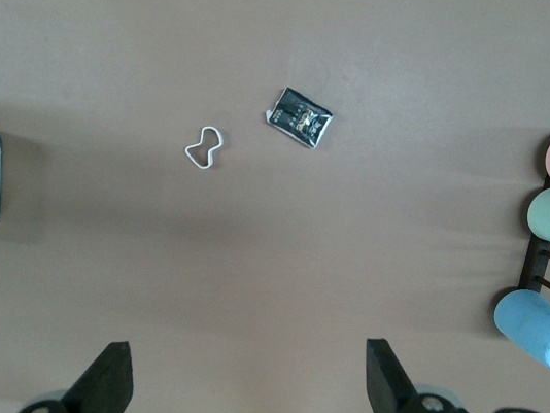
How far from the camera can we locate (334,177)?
0.57 m

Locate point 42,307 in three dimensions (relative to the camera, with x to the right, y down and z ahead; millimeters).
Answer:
(-362, 158, 618)

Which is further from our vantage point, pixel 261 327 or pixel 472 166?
pixel 261 327

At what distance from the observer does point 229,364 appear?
0.63 m

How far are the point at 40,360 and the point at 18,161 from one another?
32.0cm

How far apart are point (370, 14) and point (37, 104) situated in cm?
47.8

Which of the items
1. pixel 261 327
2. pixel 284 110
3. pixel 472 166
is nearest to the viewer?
pixel 284 110

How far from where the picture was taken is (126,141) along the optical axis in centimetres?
56.7

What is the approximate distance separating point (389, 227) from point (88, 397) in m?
0.52

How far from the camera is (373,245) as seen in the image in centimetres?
58.6

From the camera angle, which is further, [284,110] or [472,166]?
[472,166]

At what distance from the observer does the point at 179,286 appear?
606 millimetres

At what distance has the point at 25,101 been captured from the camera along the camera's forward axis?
0.56m

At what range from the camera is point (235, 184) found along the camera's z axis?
0.57m

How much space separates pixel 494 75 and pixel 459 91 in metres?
0.05

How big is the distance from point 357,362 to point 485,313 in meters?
0.21

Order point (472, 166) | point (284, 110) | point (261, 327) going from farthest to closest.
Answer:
point (261, 327)
point (472, 166)
point (284, 110)

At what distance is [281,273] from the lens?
59.8 cm

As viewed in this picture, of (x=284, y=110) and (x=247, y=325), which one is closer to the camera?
(x=284, y=110)

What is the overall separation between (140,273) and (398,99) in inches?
17.79

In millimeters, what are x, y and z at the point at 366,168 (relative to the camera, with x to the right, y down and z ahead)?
(129, -54, 565)

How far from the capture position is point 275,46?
1.761 ft

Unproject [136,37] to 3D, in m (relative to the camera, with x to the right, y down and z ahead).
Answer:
(-0.189, -0.231, 0.539)
